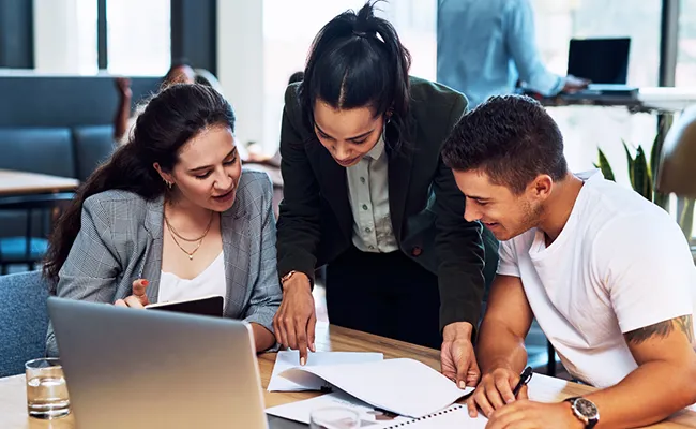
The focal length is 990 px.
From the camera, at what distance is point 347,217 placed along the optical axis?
2123 mm

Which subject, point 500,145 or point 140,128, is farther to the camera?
point 140,128

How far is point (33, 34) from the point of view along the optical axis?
734cm

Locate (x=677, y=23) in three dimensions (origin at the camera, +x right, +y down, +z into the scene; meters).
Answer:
(1.68, -0.98, 5.07)

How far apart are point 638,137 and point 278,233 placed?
3.28 meters

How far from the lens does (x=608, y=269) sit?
159 cm

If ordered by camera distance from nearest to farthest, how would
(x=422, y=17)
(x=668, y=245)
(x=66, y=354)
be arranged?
(x=66, y=354) → (x=668, y=245) → (x=422, y=17)

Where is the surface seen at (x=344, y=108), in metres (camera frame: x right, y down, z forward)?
(-0.01, -0.19, 1.77)

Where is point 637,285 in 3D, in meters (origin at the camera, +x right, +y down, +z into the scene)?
(0.45, 0.11, 1.54)

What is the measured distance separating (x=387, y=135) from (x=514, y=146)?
376 millimetres

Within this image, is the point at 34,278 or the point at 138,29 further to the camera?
the point at 138,29

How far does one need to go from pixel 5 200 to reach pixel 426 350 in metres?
3.07

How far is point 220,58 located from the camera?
23.0 ft

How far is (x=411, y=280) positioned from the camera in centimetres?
223

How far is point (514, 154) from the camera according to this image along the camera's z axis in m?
1.64

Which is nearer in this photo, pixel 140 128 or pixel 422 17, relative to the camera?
pixel 140 128

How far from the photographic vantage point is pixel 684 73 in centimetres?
511

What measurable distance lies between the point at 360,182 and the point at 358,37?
0.35 meters

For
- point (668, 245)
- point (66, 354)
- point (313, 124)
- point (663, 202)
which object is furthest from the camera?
point (663, 202)

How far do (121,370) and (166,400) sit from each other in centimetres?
7

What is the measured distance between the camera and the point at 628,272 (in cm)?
156

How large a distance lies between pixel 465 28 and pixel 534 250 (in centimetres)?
261

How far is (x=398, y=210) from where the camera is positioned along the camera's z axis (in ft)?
6.73
